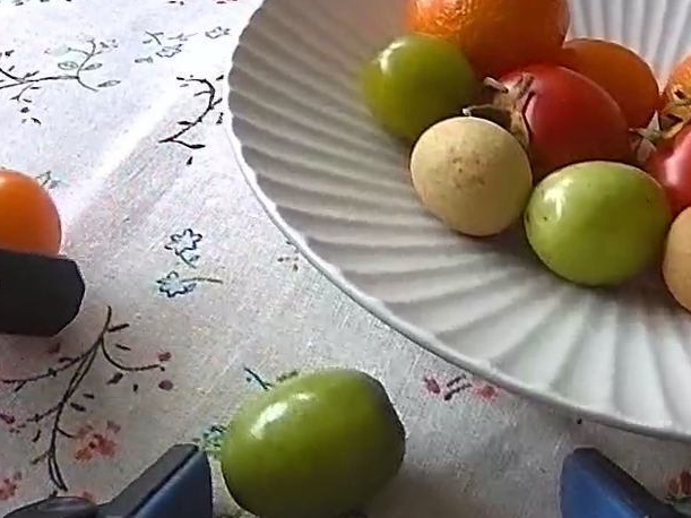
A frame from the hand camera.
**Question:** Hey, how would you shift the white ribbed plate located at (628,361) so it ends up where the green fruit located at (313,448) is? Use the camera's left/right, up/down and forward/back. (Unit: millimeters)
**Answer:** Left 56mm, down 14mm, back 6mm

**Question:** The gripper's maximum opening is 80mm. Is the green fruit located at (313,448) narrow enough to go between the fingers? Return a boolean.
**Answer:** True

